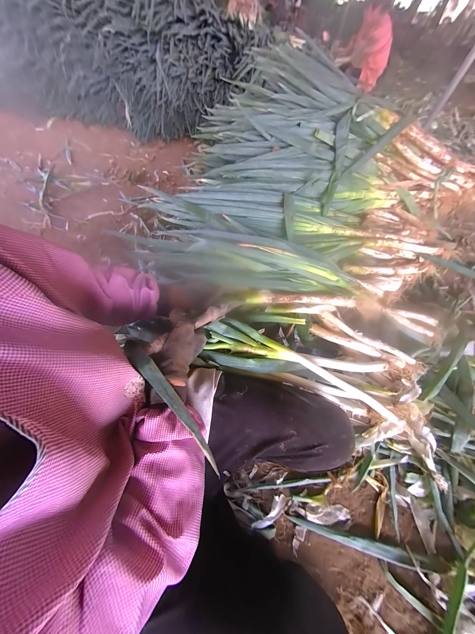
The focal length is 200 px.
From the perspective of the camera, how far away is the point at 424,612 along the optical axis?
54.1 cm

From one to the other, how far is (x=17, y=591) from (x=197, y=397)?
24.4 cm

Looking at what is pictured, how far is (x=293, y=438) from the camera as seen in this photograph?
14.47 inches

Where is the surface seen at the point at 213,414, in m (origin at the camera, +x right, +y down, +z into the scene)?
(-0.044, 0.182, 0.377)

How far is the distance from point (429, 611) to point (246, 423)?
0.791 m

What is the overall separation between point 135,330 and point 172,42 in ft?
6.955

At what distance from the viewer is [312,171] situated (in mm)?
678

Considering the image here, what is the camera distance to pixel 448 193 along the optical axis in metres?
0.730

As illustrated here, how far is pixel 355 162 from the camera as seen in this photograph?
69.6cm

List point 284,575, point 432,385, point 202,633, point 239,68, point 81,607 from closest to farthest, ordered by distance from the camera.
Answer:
point 81,607 < point 202,633 < point 284,575 < point 432,385 < point 239,68

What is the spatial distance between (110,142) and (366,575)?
303.2 centimetres

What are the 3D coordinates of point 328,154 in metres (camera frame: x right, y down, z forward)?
(0.312, -0.555, 0.688)

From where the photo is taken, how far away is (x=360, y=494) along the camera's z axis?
67.3 cm

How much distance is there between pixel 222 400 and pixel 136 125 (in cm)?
247.9

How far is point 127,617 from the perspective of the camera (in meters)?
0.183

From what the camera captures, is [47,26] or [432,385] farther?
[47,26]

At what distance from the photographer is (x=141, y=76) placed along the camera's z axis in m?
1.550

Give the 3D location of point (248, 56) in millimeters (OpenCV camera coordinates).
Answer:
(75, -1770, 1366)

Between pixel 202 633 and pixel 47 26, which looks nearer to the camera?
pixel 202 633

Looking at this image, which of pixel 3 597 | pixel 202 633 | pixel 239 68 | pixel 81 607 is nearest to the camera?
pixel 3 597

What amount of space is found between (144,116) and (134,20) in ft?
1.551

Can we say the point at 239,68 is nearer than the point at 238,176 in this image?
No

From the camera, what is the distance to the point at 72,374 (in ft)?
0.736
